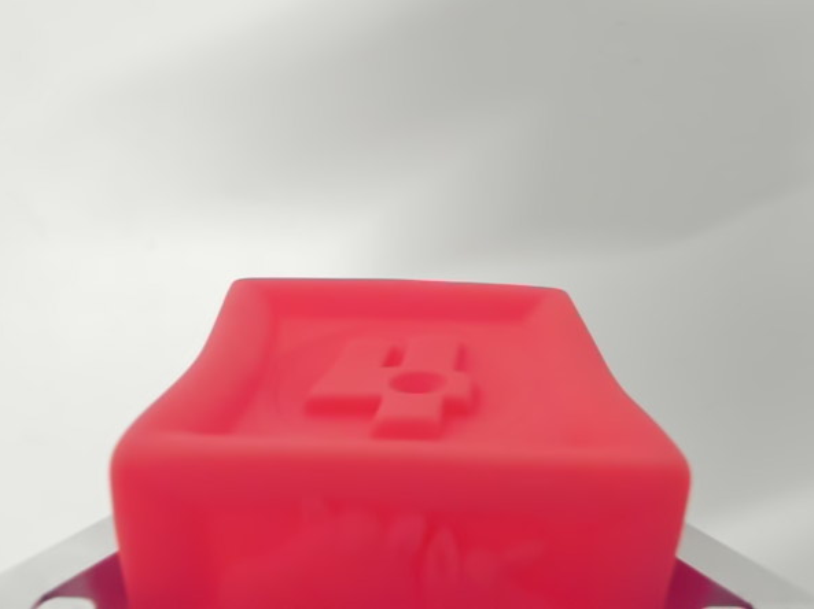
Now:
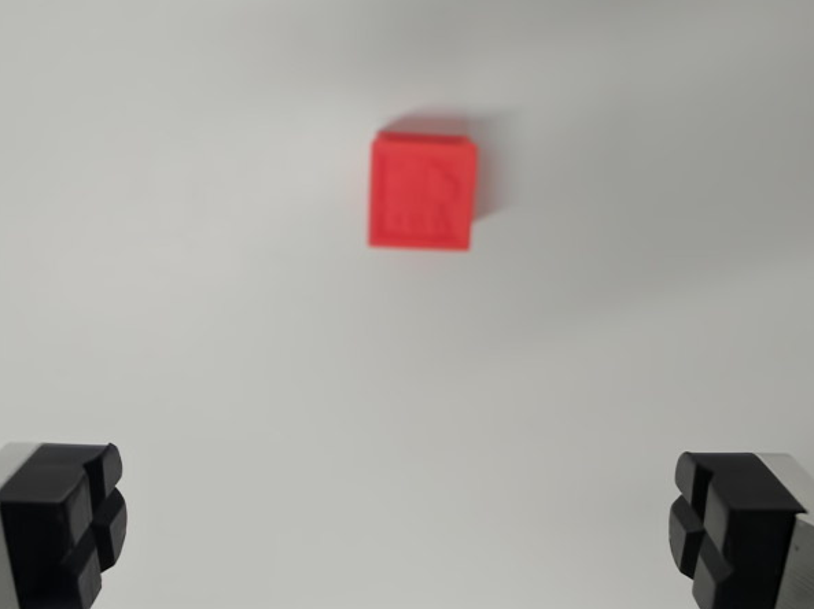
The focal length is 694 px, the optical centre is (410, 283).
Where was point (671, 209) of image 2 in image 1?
[730, 327]
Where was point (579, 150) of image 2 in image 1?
[556, 234]
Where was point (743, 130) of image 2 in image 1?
out of view
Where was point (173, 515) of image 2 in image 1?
out of view
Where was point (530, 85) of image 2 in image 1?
[455, 123]
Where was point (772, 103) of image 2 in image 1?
out of view
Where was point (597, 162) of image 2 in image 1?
[590, 254]
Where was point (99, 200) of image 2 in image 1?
out of view
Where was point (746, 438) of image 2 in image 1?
out of view
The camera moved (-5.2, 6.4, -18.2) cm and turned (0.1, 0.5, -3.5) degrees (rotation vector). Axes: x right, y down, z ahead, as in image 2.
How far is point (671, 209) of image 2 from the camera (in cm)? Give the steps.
Same point in image 1: (730, 327)
Lens distortion: small
With the camera's turn undone = (730, 327) rotated by (-0.1, -0.5, 3.5) degrees = (719, 347)
Shift in y = 347 - 209 = 138 px
Pixels from centre = 347 - 283 = 64 px
Depth = (focal length × move down - pixels from centre × move ahead) / shift = (694 × 6.4 - 64 × (-18.2)) / 138 = (4441.6 - (-1164.8)) / 138 = 5606.4 / 138 = 40.6 cm
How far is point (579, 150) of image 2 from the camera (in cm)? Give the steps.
Same point in image 1: (556, 234)
Lens distortion: small
With the camera's turn undone = (556, 234) rotated by (-0.1, -0.5, 3.5) degrees = (552, 244)
Shift in y = 244 - 150 = 94 px
Pixels from centre = 244 - 283 = -39 px
Depth = (focal length × move down - pixels from centre × move ahead) / shift = (694 × 6.4 - (-39) × (-18.2)) / 94 = (4441.6 - 709.8) / 94 = 3731.8 / 94 = 39.7 cm
